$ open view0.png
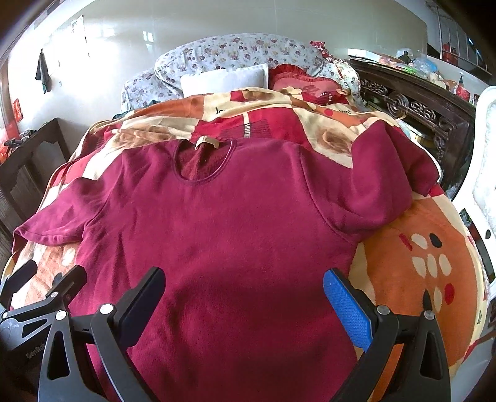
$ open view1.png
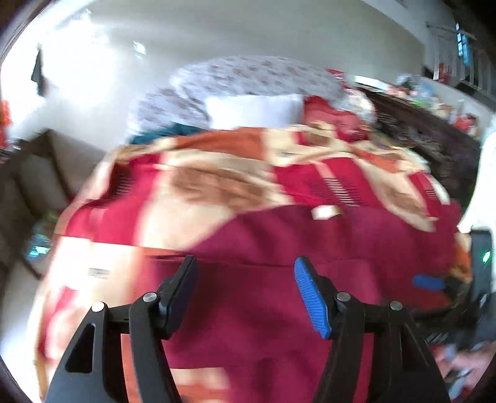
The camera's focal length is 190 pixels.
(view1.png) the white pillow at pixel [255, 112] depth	0.71 m
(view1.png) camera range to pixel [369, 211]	0.29 m
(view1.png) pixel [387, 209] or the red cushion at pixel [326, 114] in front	pixel [387, 209]
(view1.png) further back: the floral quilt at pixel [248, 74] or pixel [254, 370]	the floral quilt at pixel [248, 74]
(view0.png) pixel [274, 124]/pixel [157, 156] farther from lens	pixel [274, 124]
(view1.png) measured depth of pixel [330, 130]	0.75 m
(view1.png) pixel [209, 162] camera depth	0.39 m
